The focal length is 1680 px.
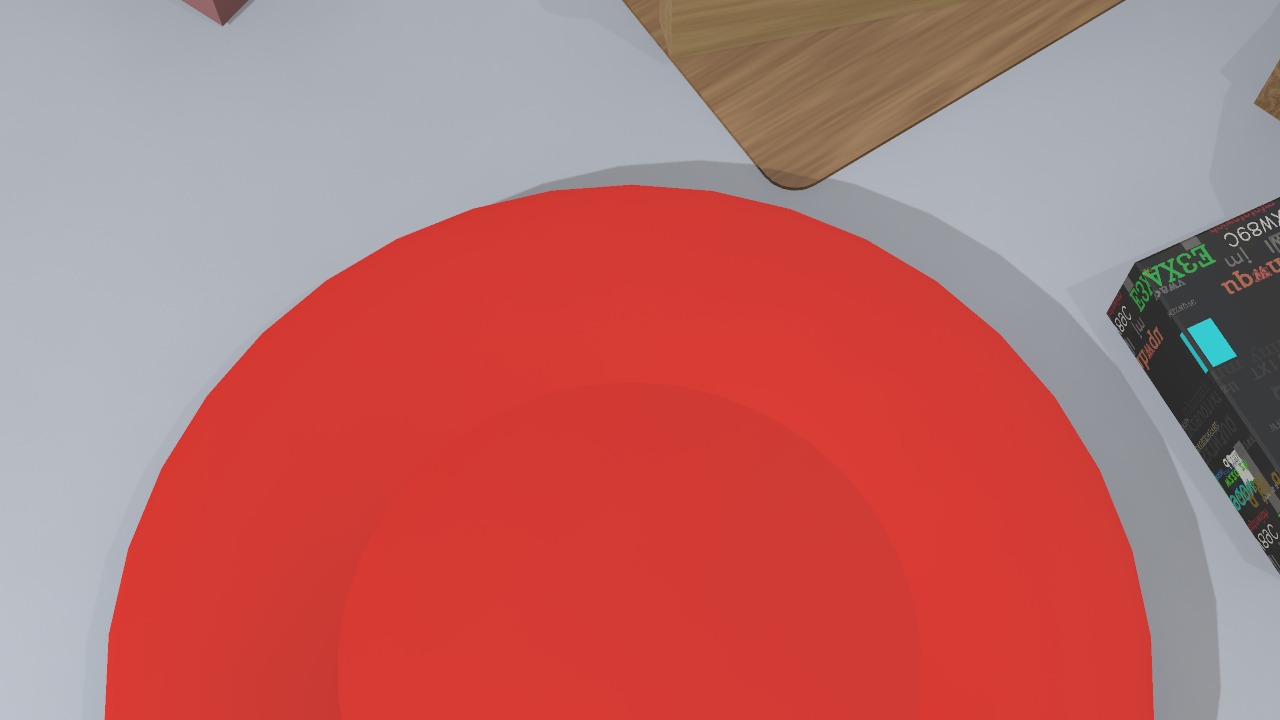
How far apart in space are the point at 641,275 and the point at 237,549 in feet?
0.409

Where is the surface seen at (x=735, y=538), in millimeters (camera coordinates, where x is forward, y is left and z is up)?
(423, -24, -45)

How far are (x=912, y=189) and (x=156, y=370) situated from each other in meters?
0.211

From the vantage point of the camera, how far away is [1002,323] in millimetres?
452

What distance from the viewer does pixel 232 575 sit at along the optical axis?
1.348ft

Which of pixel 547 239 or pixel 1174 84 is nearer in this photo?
pixel 547 239

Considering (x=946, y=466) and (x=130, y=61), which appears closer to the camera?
(x=946, y=466)

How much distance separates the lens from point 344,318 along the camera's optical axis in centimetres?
43.7

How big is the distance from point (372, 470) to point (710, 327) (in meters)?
0.095

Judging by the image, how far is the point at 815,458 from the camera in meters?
0.431

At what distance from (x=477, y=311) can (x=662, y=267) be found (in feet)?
0.164

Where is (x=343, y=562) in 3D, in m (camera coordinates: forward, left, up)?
(0.419, 0.074, -0.050)

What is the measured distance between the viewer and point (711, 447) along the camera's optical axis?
43.3cm

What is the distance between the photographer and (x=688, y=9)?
46.2cm

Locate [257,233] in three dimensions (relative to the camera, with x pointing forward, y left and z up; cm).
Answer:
(46.4, 10.5, 3.5)

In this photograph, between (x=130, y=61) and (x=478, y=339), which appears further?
(x=130, y=61)

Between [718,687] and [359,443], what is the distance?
0.359ft

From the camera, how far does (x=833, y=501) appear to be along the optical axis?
0.427 m

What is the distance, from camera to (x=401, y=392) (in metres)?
0.433

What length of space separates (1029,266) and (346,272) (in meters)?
0.184

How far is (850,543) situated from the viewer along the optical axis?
0.422 meters
